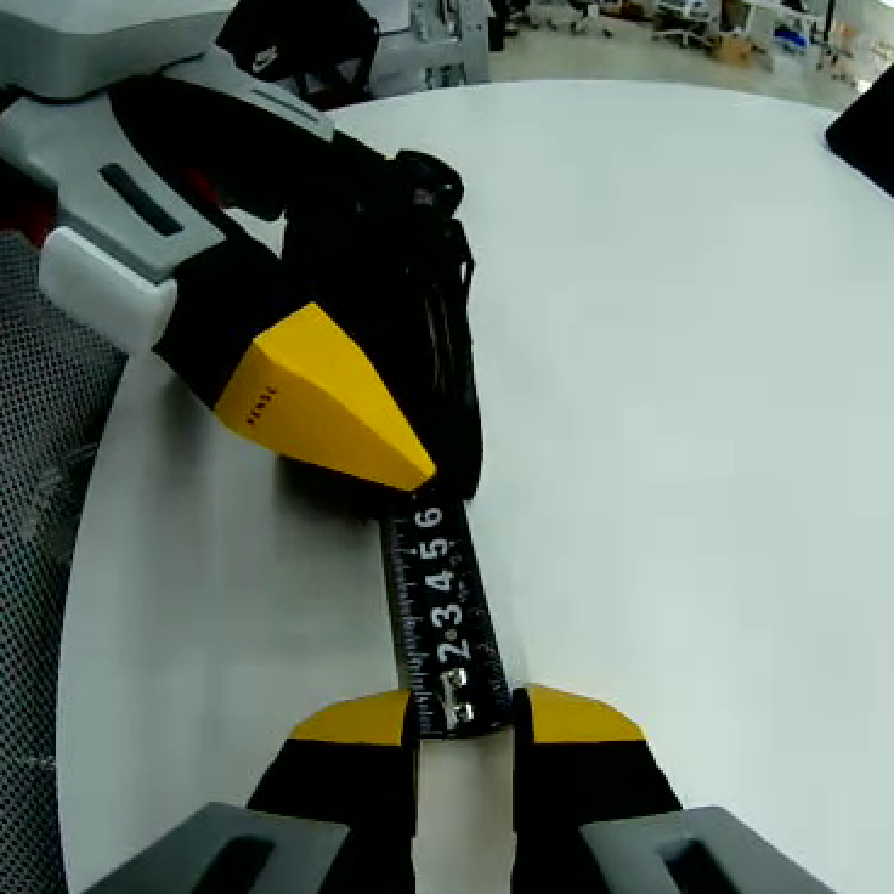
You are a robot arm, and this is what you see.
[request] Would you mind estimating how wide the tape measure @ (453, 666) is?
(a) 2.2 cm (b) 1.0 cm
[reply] a
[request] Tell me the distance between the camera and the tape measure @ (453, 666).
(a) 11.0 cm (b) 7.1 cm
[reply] a
